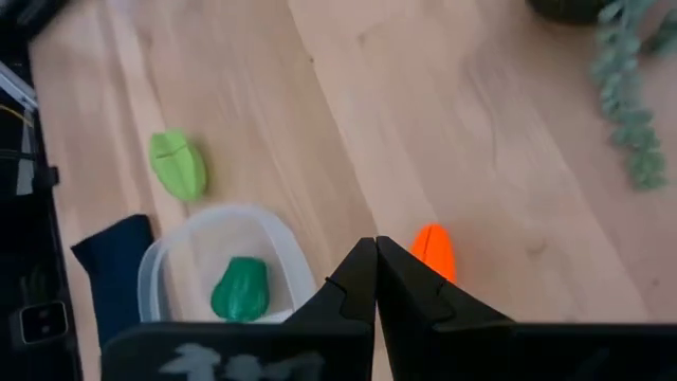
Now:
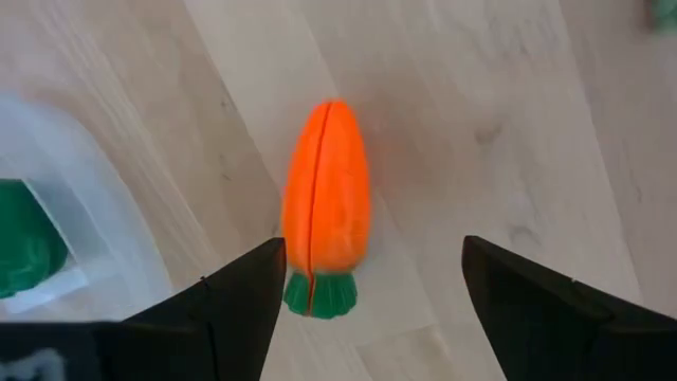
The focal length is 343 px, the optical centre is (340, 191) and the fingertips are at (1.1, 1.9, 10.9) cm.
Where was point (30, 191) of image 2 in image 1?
[265, 265]
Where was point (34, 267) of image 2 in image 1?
[258, 307]
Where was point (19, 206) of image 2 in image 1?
[259, 273]
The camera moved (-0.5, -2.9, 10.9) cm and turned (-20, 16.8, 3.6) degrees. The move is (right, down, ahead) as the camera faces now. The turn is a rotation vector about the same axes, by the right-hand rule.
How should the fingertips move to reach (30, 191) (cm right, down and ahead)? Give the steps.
In image 1: (265, 265)
Lens distortion: small
Corrected for the turn = (265, 265) rotated by (20, -16.8, -3.6) degrees = (152, 153)
Disparity in x = 152 - 30 = 122 px
Pixels from centre = 152 - 340 = -188 px
Depth = (focal length * move right - pixels from centre * move ahead) / disparity = (343 * (-0.5) - (-188) * 10.9) / 122 = (-171.5 - (-2049.2)) / 122 = 1877.7 / 122 = 15.4 cm
Right of the camera ≈ -14.1 cm
Down from the camera ≈ 0.0 cm
From the fingertips = (right, down, depth) - fingertips = (-14.1, 0.0, 15.4) - (1.1, 1.9, 10.9) = (-15.2, -1.9, 4.5) cm
Between the fingers? no
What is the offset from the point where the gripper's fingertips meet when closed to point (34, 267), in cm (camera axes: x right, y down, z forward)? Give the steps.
In image 1: (258, 307)
Lens distortion: small
Corrected for the turn = (258, 307) rotated by (20, -16.8, -3.6) degrees = (153, 197)
Disparity in x = 153 - 34 = 119 px
Pixels from centre = 153 - 340 = -187 px
Depth = (focal length * move right - pixels from centre * move ahead) / disparity = (343 * (-0.5) - (-187) * 10.9) / 119 = (-171.5 - (-2038.3)) / 119 = 1866.8 / 119 = 15.7 cm
Right of the camera ≈ -14.2 cm
Down from the camera ≈ 3.5 cm
From the fingertips = (right, down, depth) - fingertips = (-14.2, 3.5, 15.7) - (1.1, 1.9, 10.9) = (-15.3, 1.6, 4.8) cm
Between the fingers? no
